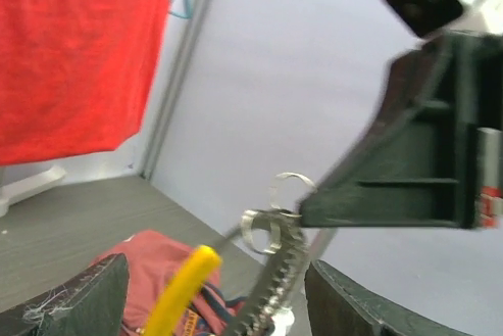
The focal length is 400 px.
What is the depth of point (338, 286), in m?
0.111
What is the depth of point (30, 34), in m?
0.461
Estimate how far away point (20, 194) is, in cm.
69.3
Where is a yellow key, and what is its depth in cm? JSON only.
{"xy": [186, 284], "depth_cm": 18.9}
